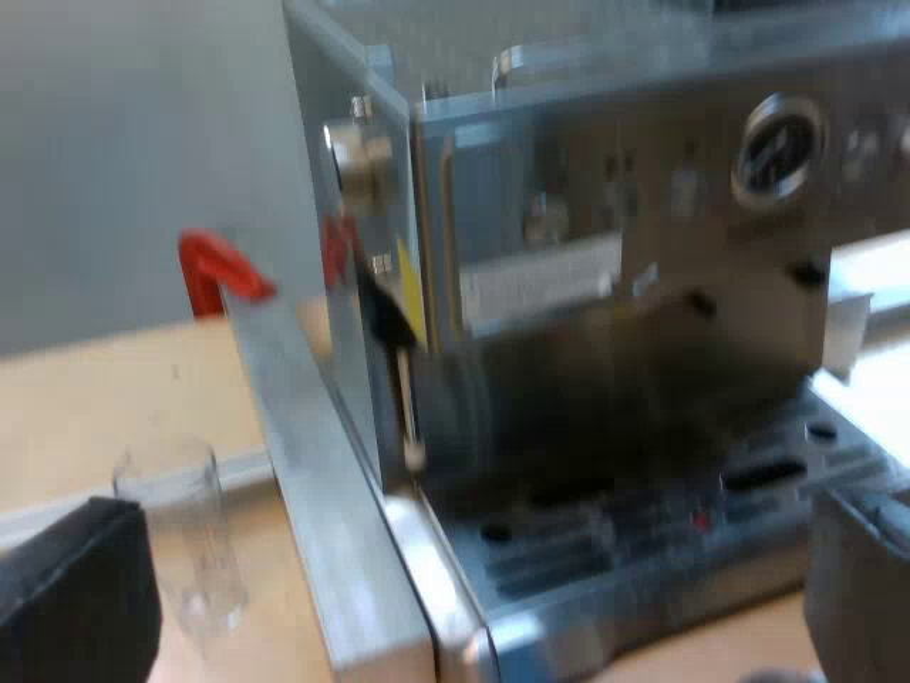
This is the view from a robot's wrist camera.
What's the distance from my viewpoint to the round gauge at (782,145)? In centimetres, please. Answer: 35.0
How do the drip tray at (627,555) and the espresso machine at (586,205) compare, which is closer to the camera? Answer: espresso machine
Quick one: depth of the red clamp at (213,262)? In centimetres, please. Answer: 77.3
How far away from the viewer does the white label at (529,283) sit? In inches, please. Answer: 13.4
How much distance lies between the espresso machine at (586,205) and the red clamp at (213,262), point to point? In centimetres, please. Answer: 52.0
